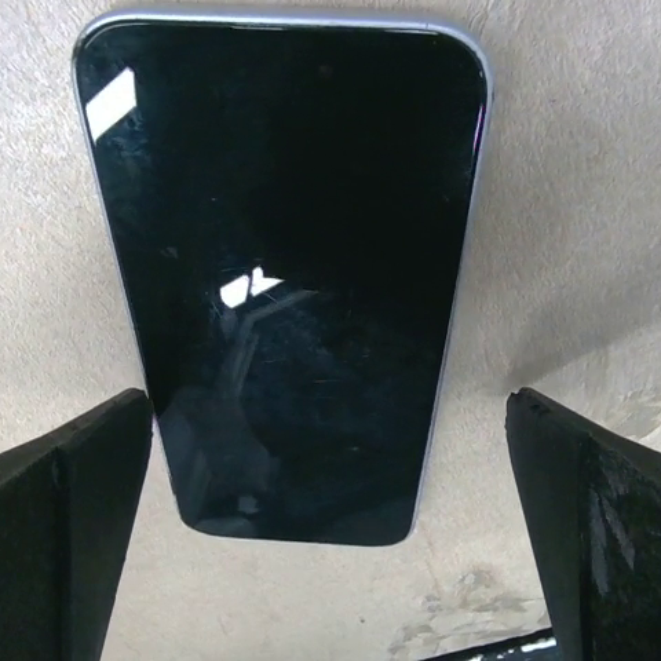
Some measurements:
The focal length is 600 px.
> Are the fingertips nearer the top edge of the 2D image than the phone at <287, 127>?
no
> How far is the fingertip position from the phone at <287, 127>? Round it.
3 in
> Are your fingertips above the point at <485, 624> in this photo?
yes
